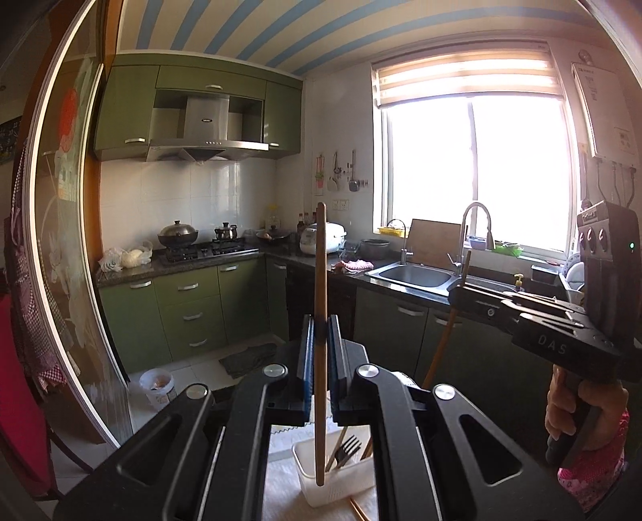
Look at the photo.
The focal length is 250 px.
Distance from camera to the point at (382, 220): does it exceed 400 centimeters? Answer yes or no.
Answer:
no
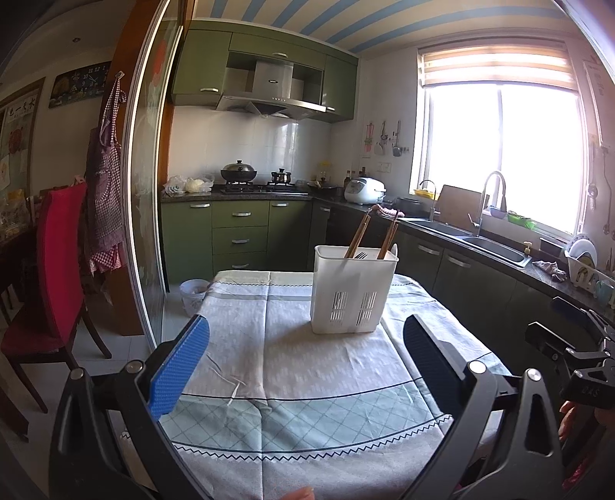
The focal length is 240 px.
Distance from camera to the point at (272, 138): does it exceed 95 centimeters? Answer yes or no.
Answer:
yes
